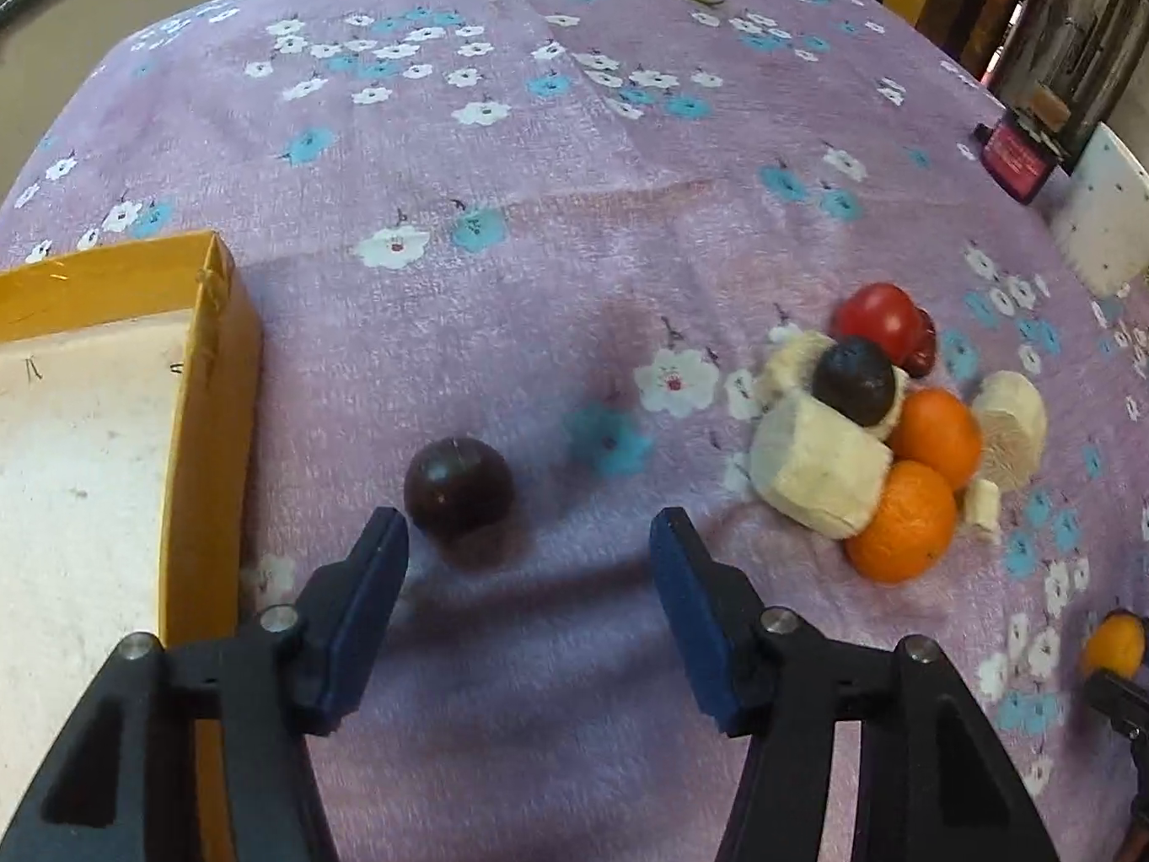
<question>More than 1.5 centimetres wide: is that true of the dark plum near (459, 490)?</question>
<answer>yes</answer>
<question>Distance between the yellow tray near (232, 342) and the dark plum near (459, 490) please
In cm, please. Answer in a sentence.</question>
<answer>The distance from the yellow tray near (232, 342) to the dark plum near (459, 490) is 7.9 centimetres.</answer>
<question>Depth reading at the red tomato near (881, 315) (cm)? Answer in a sentence.</question>
<answer>The red tomato near (881, 315) appears at a camera distance of 13.8 centimetres.</answer>
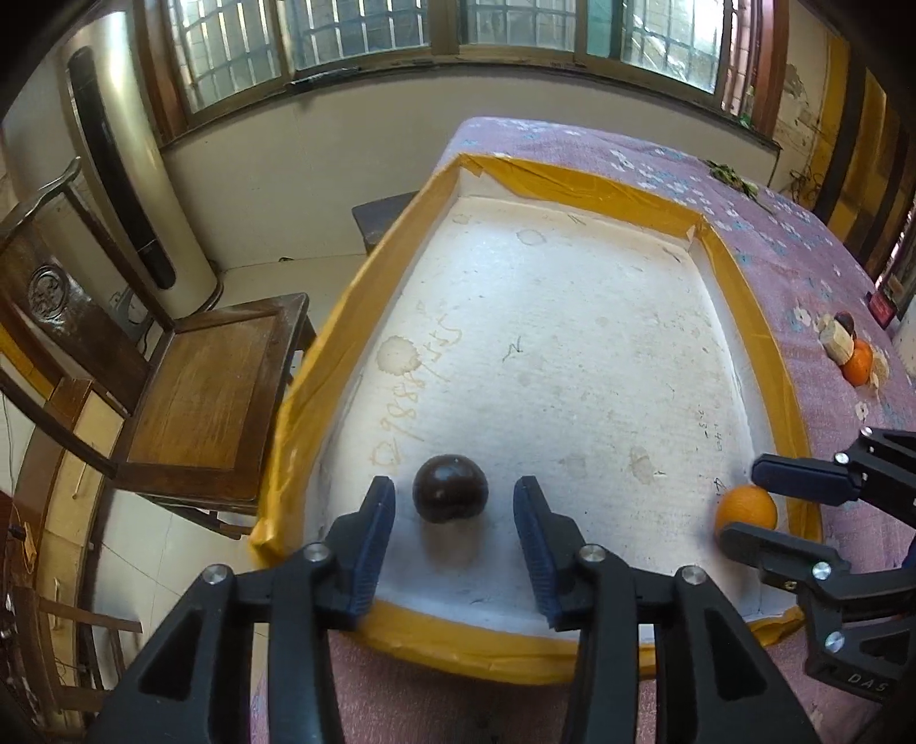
<question>More than 1.1 centimetres wide: is that true of the dark round fruit near (450, 489)?</question>
<answer>yes</answer>
<question>Distance between the wooden chair near (200, 389) and the dark round fruit near (450, 489) please
In cm, please. Answer in a sentence.</question>
<answer>The distance from the wooden chair near (200, 389) to the dark round fruit near (450, 489) is 63.1 centimetres.</answer>
<question>Depth reading at the dark round fruit near (450, 489) (cm)? Answer in a sentence.</question>
<answer>The dark round fruit near (450, 489) appears at a camera distance of 11.4 centimetres.</answer>
